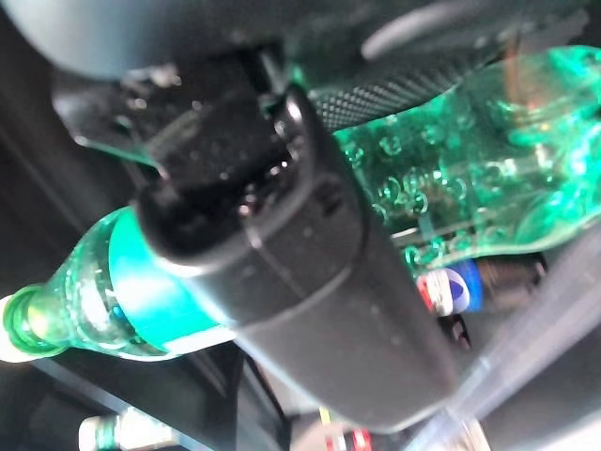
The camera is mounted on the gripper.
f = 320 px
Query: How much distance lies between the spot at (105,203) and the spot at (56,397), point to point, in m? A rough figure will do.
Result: 0.17
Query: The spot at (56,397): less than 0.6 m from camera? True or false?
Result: true
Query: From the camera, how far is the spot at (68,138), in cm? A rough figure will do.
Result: 26
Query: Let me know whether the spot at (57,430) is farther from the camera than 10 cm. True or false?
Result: true
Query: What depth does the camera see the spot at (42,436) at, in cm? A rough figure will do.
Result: 27
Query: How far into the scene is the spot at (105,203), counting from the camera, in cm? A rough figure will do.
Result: 30
